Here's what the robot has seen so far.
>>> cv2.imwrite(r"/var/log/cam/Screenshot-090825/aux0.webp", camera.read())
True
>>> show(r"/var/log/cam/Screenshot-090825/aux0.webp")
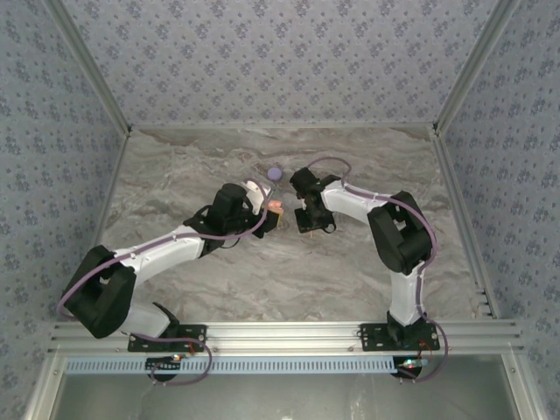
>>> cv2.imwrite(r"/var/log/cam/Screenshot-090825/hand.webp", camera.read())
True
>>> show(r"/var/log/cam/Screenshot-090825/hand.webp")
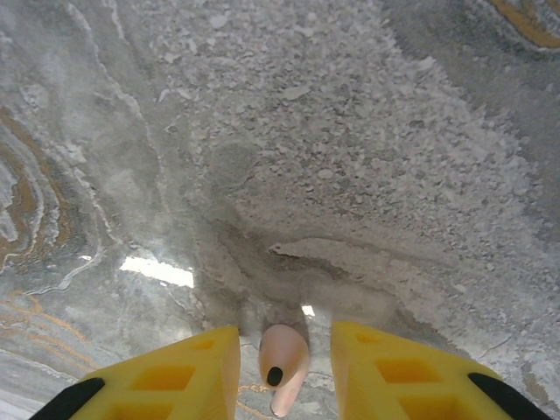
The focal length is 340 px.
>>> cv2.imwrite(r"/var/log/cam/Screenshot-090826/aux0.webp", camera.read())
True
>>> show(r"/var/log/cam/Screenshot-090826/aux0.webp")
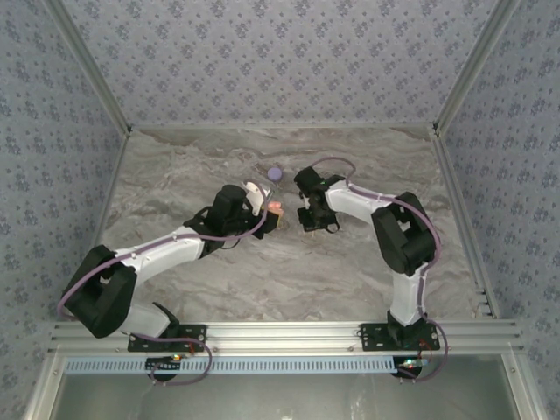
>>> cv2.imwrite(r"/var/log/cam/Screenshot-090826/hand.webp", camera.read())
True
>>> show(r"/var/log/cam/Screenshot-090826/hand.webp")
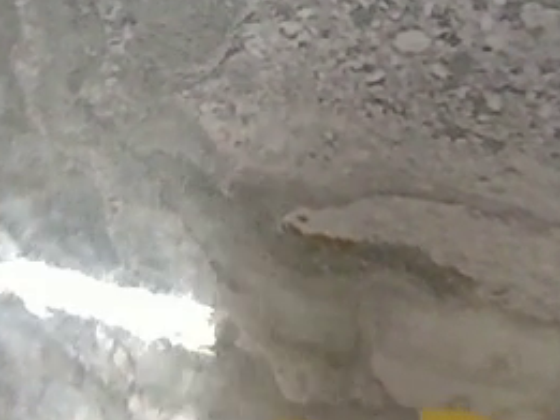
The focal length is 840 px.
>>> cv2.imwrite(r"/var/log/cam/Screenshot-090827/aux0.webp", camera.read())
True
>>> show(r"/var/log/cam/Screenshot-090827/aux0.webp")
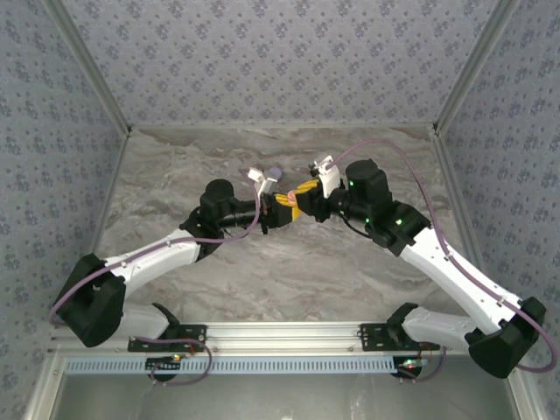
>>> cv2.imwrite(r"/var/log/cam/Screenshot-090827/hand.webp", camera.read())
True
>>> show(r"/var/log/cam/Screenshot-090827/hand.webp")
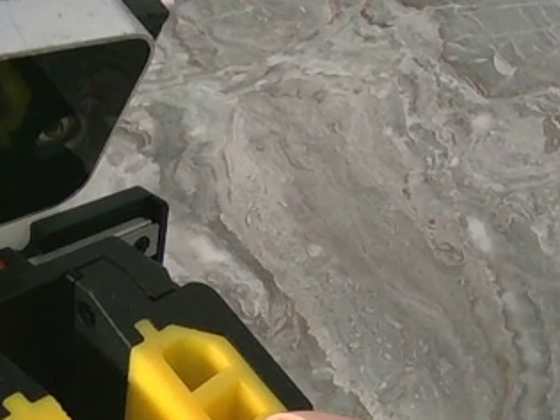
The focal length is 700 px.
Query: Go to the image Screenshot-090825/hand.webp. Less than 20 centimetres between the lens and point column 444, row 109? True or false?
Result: true
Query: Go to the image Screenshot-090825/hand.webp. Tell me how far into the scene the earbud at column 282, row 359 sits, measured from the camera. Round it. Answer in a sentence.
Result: The camera depth at the earbud at column 282, row 359 is 9 centimetres.
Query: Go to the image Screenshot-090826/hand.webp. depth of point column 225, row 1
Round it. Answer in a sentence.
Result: Seen from the camera, point column 225, row 1 lies at a depth of 9 centimetres.
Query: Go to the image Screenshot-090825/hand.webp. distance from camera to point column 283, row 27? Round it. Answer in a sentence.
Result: Point column 283, row 27 has a depth from the camera of 8 centimetres.
